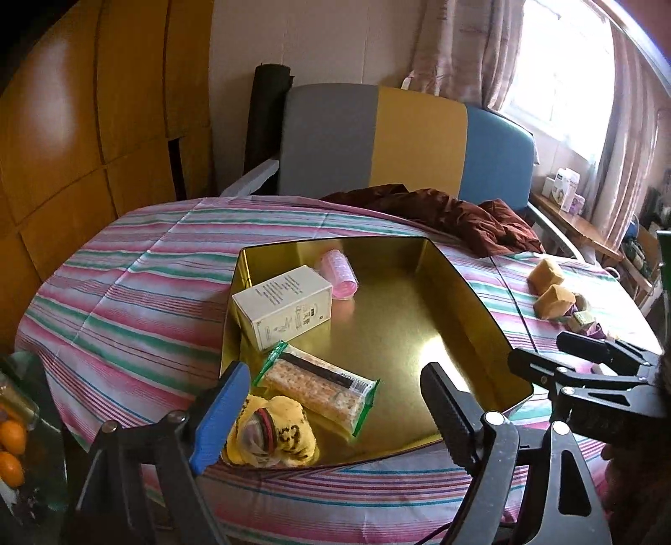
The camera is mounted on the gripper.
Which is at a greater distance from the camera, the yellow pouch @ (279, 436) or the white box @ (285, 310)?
white box
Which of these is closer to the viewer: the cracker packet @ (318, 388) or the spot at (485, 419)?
spot at (485, 419)
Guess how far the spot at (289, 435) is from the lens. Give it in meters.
0.155
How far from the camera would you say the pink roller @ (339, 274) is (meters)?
0.324
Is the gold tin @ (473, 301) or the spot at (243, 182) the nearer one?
gold tin @ (473, 301)
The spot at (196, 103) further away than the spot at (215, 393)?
Yes.
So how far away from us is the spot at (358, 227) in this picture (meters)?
0.492
